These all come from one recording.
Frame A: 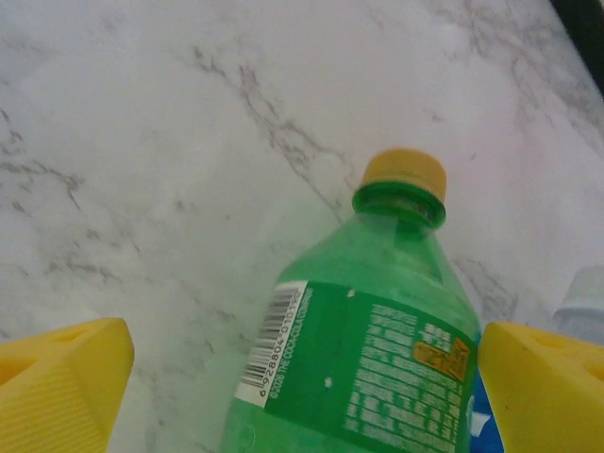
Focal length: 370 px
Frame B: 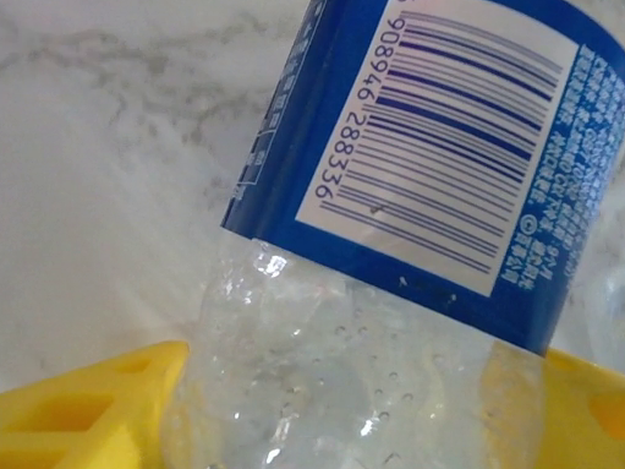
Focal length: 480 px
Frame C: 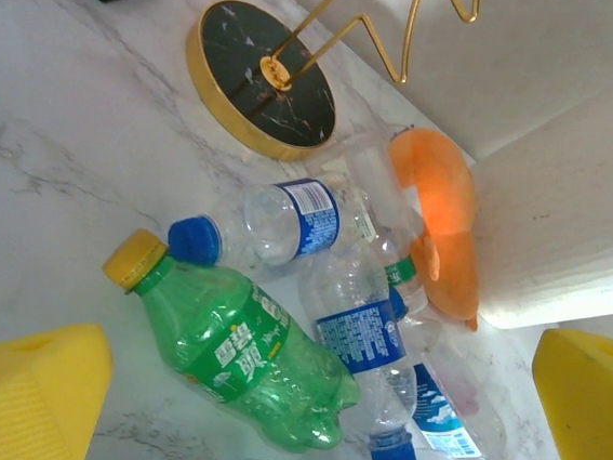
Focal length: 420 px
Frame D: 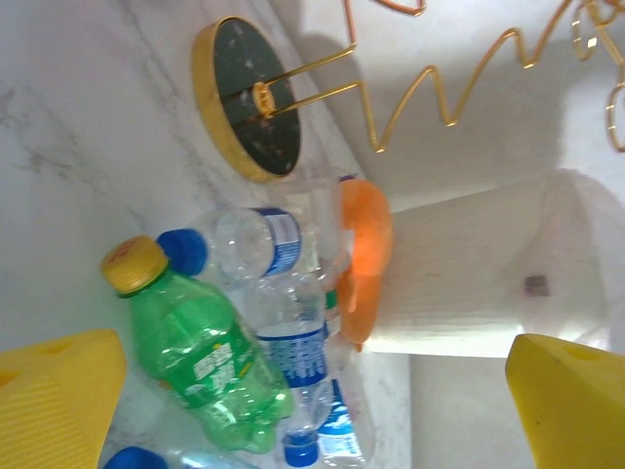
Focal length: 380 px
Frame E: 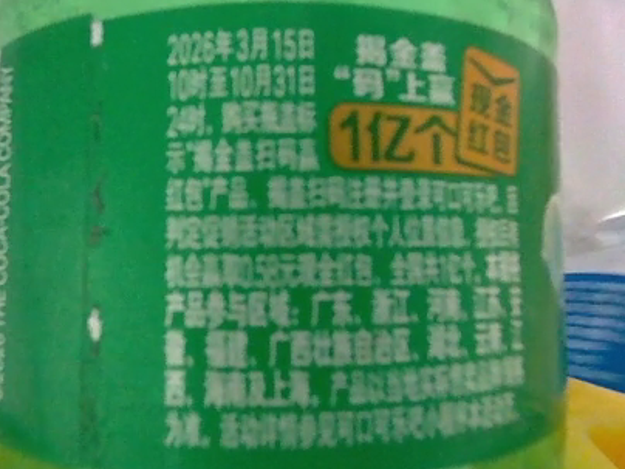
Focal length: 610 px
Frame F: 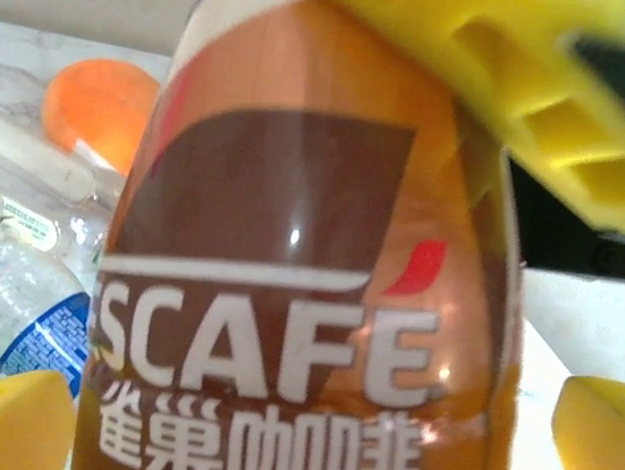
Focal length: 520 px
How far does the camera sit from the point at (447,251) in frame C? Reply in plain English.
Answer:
The point at (447,251) in frame C sits about 40 centimetres away.
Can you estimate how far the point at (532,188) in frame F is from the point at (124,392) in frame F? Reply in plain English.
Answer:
9 centimetres
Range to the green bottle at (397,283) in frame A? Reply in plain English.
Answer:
9 centimetres.
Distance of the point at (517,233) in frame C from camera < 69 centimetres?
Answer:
Yep
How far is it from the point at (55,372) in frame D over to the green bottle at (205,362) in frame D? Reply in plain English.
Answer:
Around 14 centimetres, point to point.
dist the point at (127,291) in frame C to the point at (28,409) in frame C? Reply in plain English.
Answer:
About 15 centimetres, straight-line.
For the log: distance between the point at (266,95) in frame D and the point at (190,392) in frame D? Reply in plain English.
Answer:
Straight line: 28 centimetres.
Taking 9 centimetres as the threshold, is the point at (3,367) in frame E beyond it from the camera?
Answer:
Nope
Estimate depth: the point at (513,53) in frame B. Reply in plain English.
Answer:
Roughly 6 centimetres.
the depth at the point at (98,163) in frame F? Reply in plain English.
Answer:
Maybe 35 centimetres.
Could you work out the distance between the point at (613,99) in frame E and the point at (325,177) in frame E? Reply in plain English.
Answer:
About 18 centimetres.
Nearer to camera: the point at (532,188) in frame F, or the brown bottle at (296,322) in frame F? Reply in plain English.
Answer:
It's the brown bottle at (296,322) in frame F.
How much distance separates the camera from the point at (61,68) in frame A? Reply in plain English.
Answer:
Approximately 13 centimetres.
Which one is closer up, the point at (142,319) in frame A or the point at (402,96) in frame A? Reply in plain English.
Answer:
The point at (142,319) in frame A, by the look of it.
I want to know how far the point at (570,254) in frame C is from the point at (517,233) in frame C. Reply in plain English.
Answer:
Straight line: 5 centimetres.
